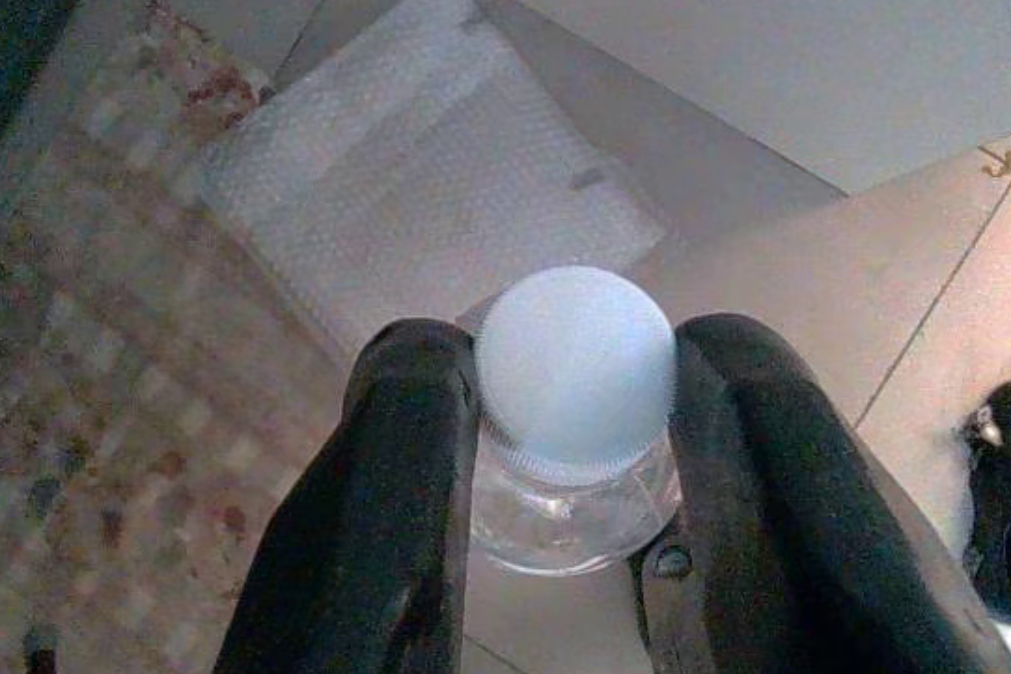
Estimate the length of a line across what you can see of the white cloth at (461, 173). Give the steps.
True size: about 28.0 cm
Edges: (298, 309), (551, 99)
Size in the image = sqrt((551 - 298)^2 + (309 - 99)^2) = 329 px
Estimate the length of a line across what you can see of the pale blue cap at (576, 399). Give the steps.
True size: about 2.8 cm
Edges: (576, 267), (576, 484)
Size in the image = 484 - 267 = 217 px
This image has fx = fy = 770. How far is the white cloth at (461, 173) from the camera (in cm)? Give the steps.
Depth = focal length * true size / size in the image = 770 * 28.0 / 329 = 65.5 cm
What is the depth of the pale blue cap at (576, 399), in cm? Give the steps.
Depth = focal length * true size / size in the image = 770 * 2.8 / 217 = 9.9 cm
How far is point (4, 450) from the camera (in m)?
0.694
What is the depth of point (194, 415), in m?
0.675
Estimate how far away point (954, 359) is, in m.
0.623
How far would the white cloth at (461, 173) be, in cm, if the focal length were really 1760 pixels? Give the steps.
Depth = focal length * true size / size in the image = 1760 * 28.0 / 329 = 149.8 cm
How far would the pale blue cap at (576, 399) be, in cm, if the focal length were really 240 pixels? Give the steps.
Depth = focal length * true size / size in the image = 240 * 2.8 / 217 = 3.1 cm
